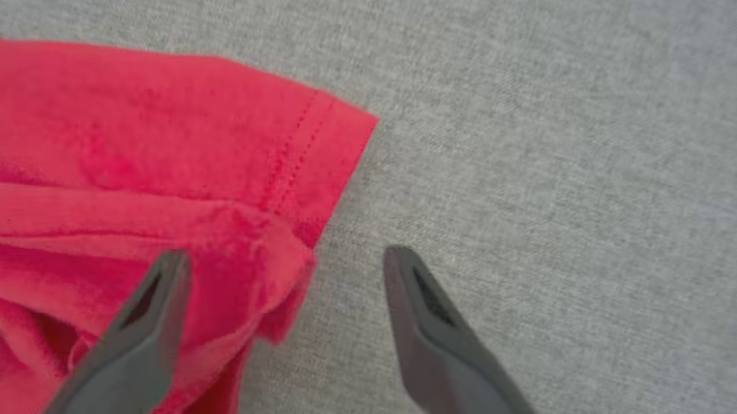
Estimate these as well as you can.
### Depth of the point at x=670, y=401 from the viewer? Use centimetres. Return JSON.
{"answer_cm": 15.4}

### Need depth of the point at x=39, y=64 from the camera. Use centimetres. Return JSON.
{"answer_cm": 12.7}

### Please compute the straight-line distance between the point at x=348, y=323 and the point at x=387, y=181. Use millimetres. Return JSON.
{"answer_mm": 43}

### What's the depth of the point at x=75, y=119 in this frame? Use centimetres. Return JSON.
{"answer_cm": 12.7}

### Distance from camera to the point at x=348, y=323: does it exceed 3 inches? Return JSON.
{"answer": true}

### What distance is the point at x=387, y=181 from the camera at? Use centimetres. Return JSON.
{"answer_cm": 14.8}

